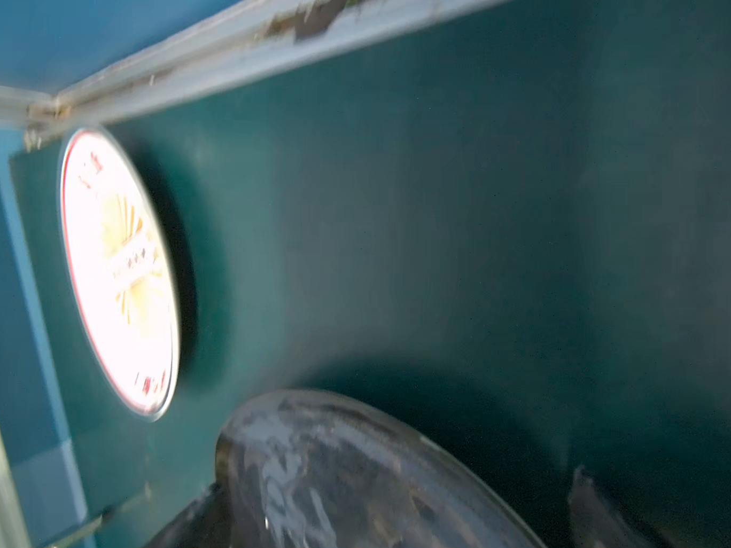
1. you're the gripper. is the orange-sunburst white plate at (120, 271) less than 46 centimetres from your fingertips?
yes
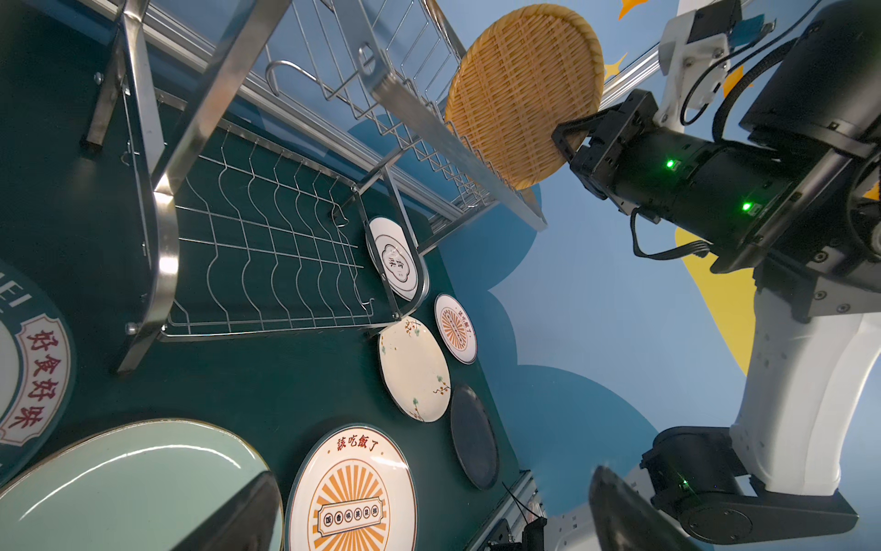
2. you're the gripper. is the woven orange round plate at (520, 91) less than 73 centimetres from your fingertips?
yes
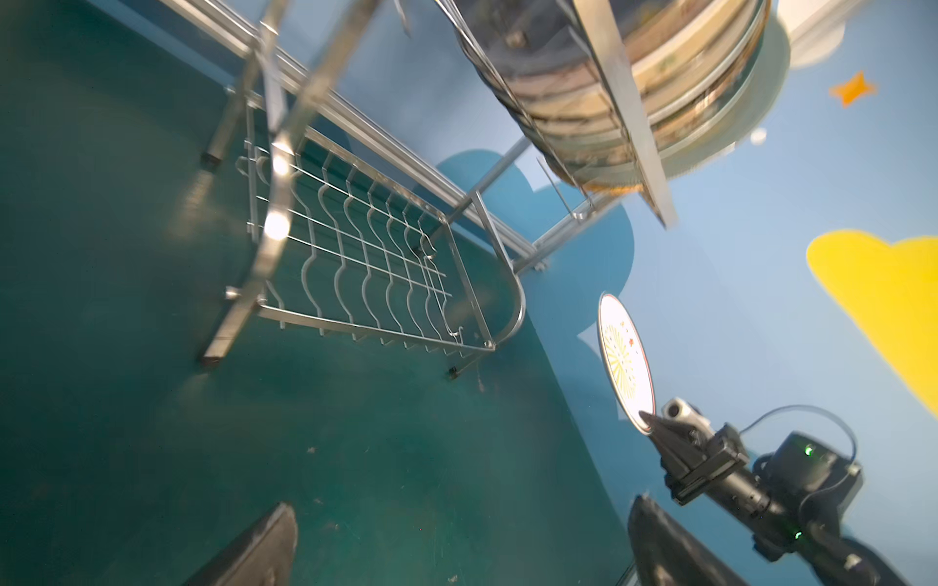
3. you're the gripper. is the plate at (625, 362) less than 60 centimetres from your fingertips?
yes
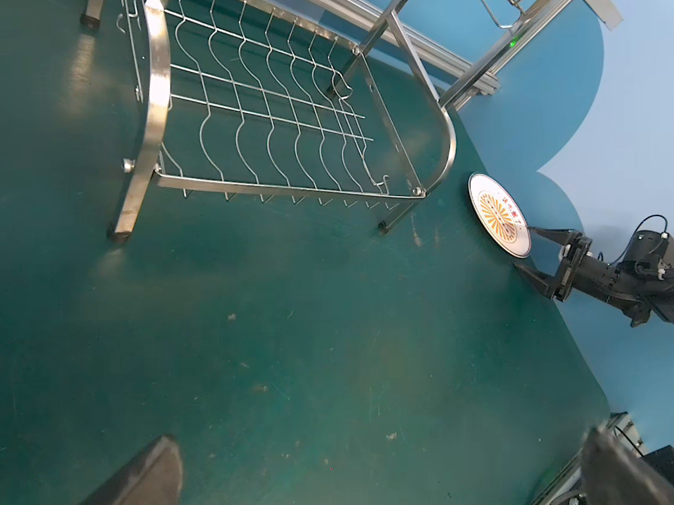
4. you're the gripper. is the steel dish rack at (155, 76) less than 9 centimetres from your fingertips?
no
